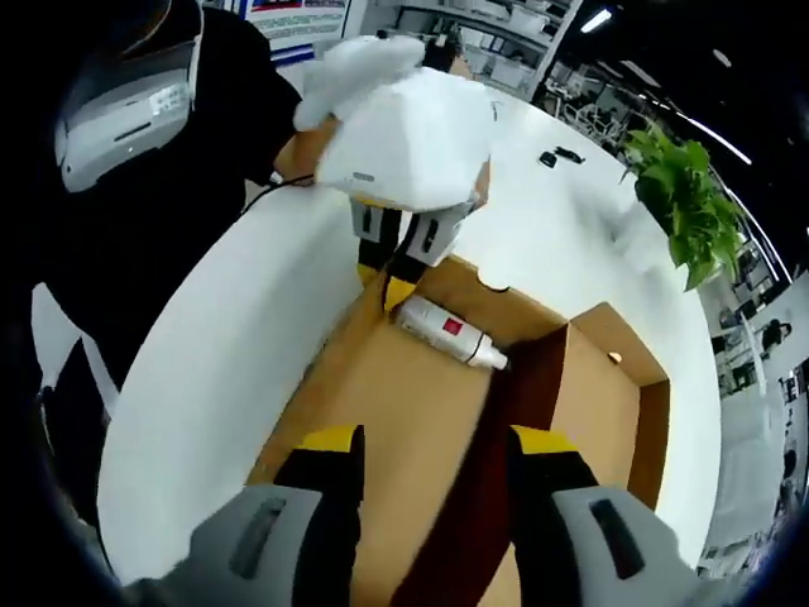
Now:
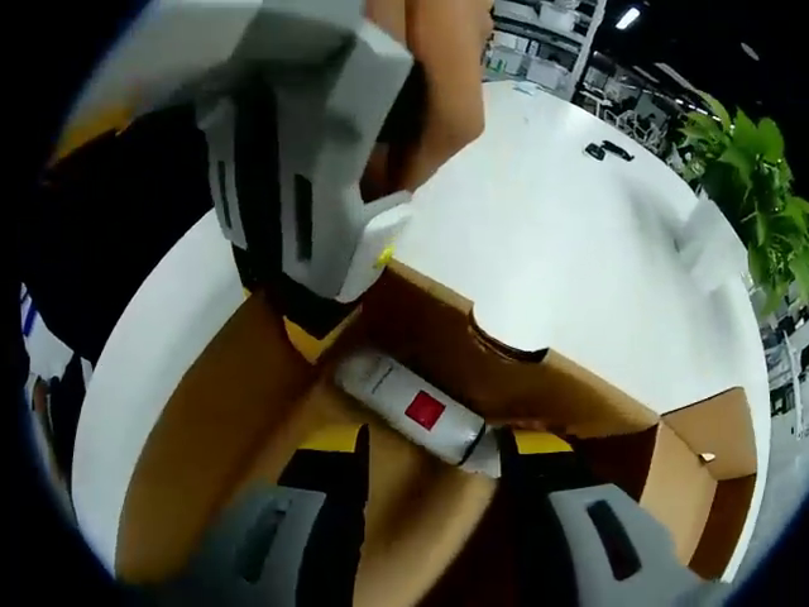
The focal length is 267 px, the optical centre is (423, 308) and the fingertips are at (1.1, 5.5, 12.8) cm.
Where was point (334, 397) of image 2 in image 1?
[393, 332]
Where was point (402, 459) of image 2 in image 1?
[433, 361]
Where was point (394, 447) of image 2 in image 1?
[426, 355]
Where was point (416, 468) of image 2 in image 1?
[441, 366]
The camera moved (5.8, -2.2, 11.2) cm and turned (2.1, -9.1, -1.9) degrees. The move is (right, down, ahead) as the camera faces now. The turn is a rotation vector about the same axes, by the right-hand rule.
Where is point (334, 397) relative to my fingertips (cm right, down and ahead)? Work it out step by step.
Match in image 1: (393, 332)
Lens distortion: small
Without the rotation = (393, 332) rotated by (-2.1, 9.1, 1.9) degrees = (435, 341)
Shift in x = 435 - 334 = 101 px
Pixels from centre = 435 - 423 = 12 px
Depth = (focal length * move right - pixels from centre * move ahead) / shift = (267 * 5.8 - 12 * 11.2) / 101 = (1548.6 - 134.4) / 101 = 1414.2 / 101 = 14.0 cm
Right of the camera ≈ -5.1 cm
Down from the camera ≈ 5.1 cm
Offset = (right, down, depth) - fingertips = (-5.1, 5.1, 14.0) - (1.1, 5.5, 12.8) = (-6.2, -0.4, 1.2) cm
Is that point where the fingertips would close? no
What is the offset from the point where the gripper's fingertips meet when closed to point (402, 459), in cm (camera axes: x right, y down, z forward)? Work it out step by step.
Match in image 1: (433, 361)
Lens distortion: too large to triangulate
Depth ≈ 13.5 cm
Right of the camera ≈ -1.2 cm
Down from the camera ≈ 8.6 cm
Offset = (right, down, depth) - fingertips = (-1.2, 8.6, 13.5) - (1.1, 5.5, 12.8) = (-2.3, 3.1, 0.7) cm
Is that point where the fingertips would close? no
